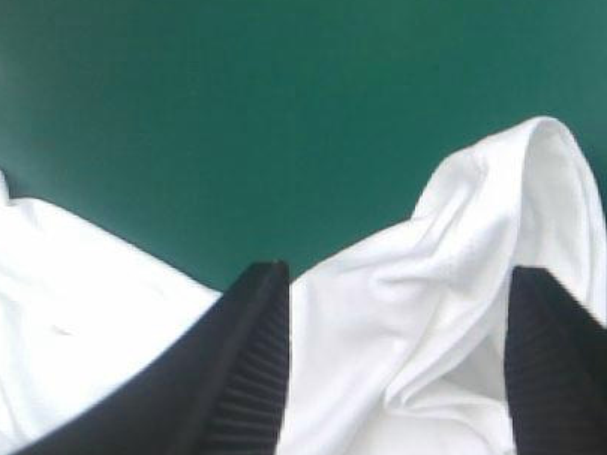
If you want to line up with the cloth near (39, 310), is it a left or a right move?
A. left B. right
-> A
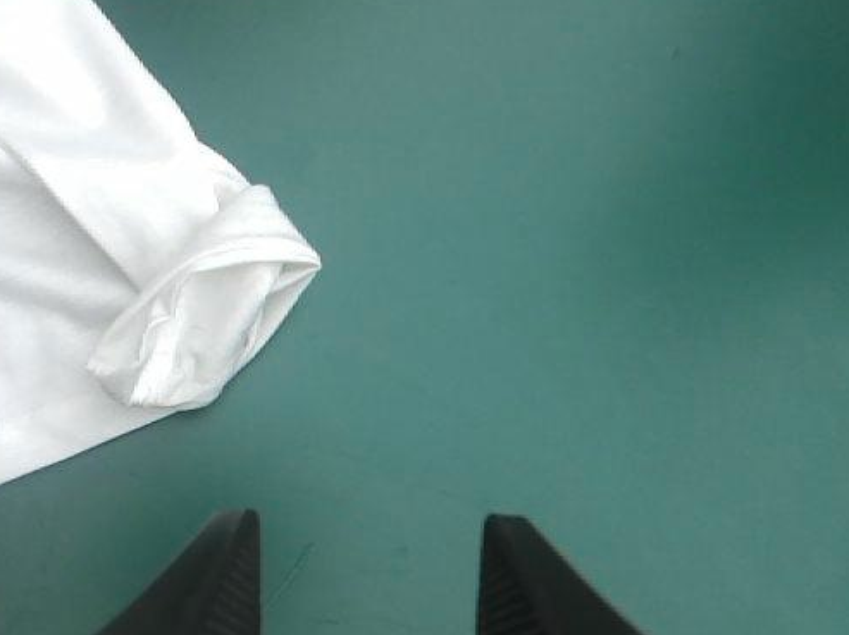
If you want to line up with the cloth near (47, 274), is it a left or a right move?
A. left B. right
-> A
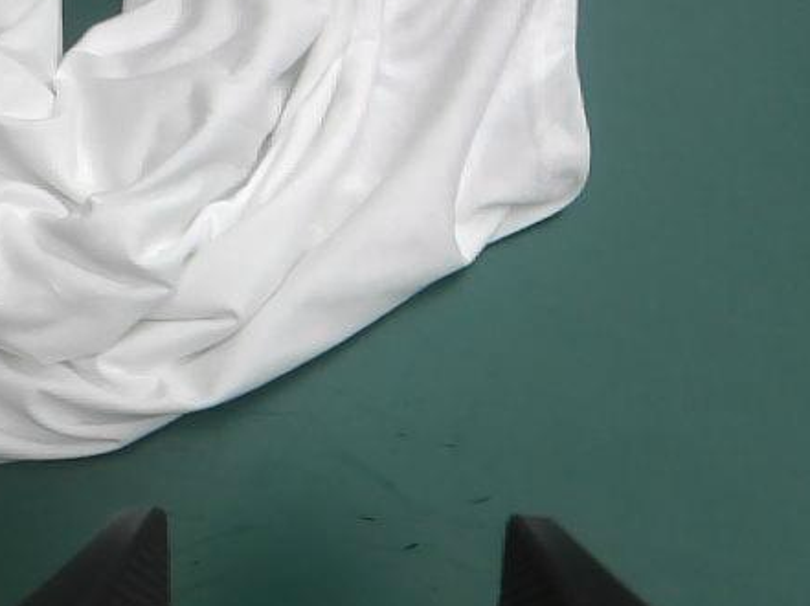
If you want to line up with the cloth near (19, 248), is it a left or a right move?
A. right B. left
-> B
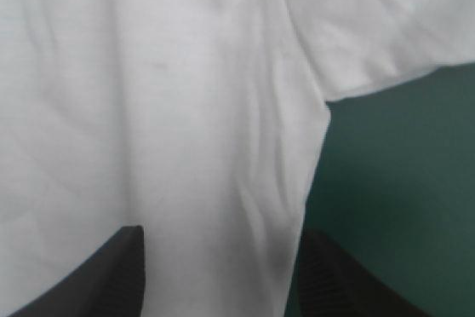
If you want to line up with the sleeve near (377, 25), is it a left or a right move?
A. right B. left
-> A
